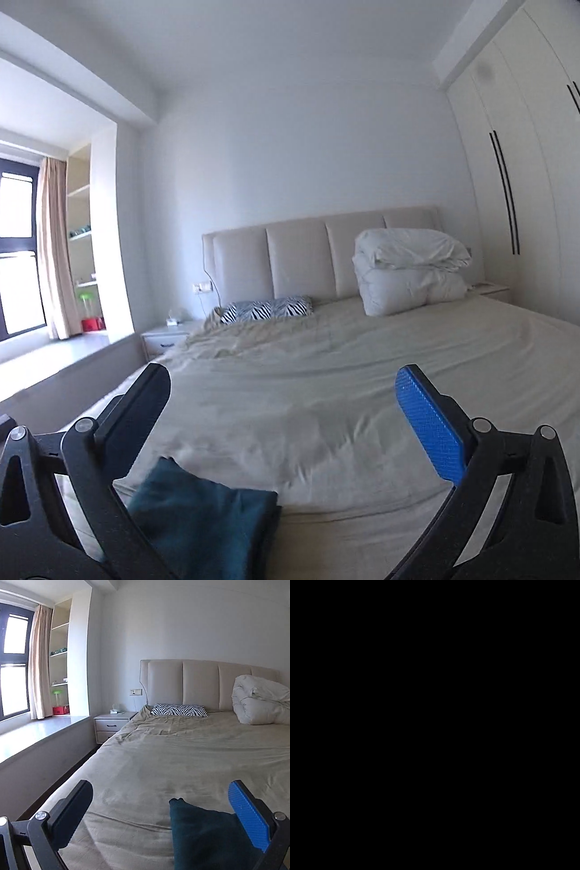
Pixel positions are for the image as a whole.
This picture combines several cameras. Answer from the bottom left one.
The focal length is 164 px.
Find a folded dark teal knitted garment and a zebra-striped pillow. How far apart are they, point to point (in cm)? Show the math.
Folded dark teal knitted garment: at (202, 847), depth ~ 25.2 cm
Zebra-striped pillow: at (178, 710), depth ~ 178.0 cm
Gap in the image plane ~ 45.6 cm
Depth gap = 178.0 - 25.2 = 152.8 cm
Distance = sqrt(gap in the image plane**2 + depth gap**2) = sqrt(45.6**2 + 152.8**2) = 159.5 cm
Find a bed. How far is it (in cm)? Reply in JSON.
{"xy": [186, 761], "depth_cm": 67.7}
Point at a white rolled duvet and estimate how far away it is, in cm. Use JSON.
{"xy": [264, 702], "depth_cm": 123.7}
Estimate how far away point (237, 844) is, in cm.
24.3
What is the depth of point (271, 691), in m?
1.205
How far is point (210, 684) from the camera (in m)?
1.884
